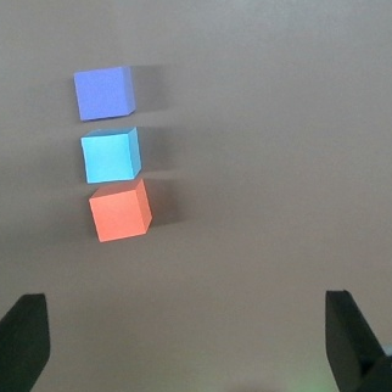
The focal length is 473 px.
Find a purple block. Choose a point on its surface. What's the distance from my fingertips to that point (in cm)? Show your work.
Where the fingertips would meet: at (187, 300), depth: about 16.4 cm
Purple block: at (104, 93), depth: about 58.5 cm
Ahead = object depth - fingertip depth = 58.5 - 16.4 = 42.1 cm
Right of the fingertips: about -13.1 cm
Down from the fingertips: about -10.4 cm
Straight-line distance = sqrt(ahead^2 + right^2 + down^2) = sqrt(42.1^2 + (-13.1)^2 + (-10.4)^2) = 45.3 cm
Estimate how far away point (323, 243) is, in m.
0.677
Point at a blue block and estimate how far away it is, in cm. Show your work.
Location: (112, 155)
Edge pixels: (84, 161), (139, 153)
Apparent span = sqrt((139 - 84)^2 + (161 - 153)^2) = 56 px
Physical span: about 7.1 cm
Distance = focal length * physical span / apparent span = 473 * 7.1 / 56 = 60.0 cm
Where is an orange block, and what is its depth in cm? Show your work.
Location: (119, 211)
Edge pixels: (93, 217), (149, 204)
Apparent span = sqrt((149 - 93)^2 + (217 - 204)^2) = 57 px
Physical span: about 7.4 cm
Distance = focal length * physical span / apparent span = 473 * 7.4 / 57 = 61.4 cm
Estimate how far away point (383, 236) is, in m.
0.674
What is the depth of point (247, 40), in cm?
63.1
